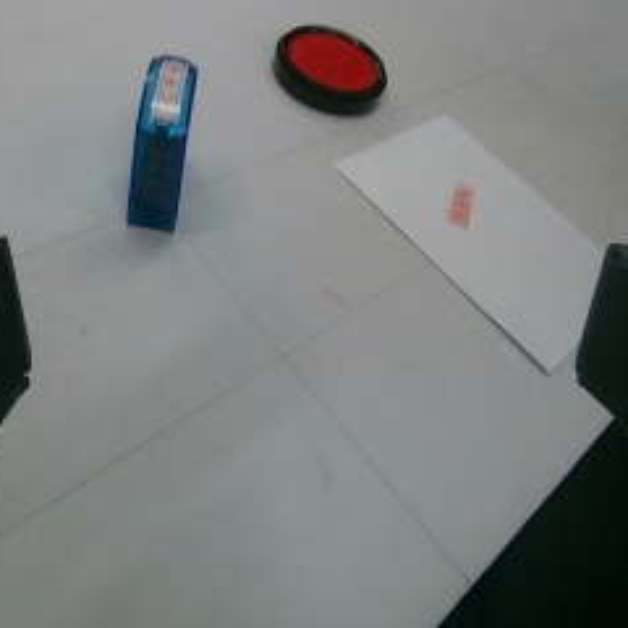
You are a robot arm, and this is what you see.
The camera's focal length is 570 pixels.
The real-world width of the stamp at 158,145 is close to 1.8 cm.
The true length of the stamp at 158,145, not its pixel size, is 7.0 cm.
